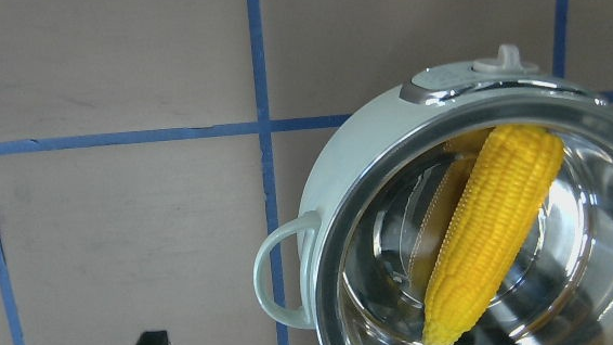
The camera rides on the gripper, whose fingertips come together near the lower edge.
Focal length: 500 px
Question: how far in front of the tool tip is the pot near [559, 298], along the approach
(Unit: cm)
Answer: About 21.7cm

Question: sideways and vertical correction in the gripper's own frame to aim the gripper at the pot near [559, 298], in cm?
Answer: Right by 20.3cm, down by 7.2cm

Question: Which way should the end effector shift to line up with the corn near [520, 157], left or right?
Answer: Right

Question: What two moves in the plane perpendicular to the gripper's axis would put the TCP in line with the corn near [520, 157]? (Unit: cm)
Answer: Right by 14.3cm, up by 4.1cm

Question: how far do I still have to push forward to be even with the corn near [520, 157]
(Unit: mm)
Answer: About 168mm

